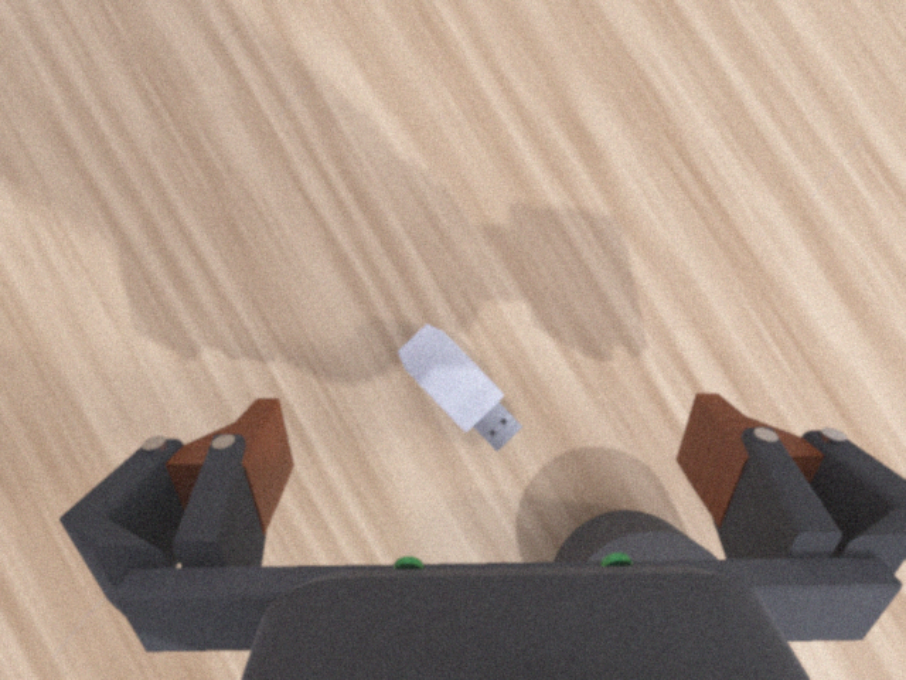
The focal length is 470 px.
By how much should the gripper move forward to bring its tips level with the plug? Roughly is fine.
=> around 3 centimetres
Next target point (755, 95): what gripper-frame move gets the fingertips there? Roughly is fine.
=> right by 10 centimetres / up by 8 centimetres / forward by 9 centimetres
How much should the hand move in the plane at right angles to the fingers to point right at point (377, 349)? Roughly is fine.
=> left by 4 centimetres / up by 0 centimetres
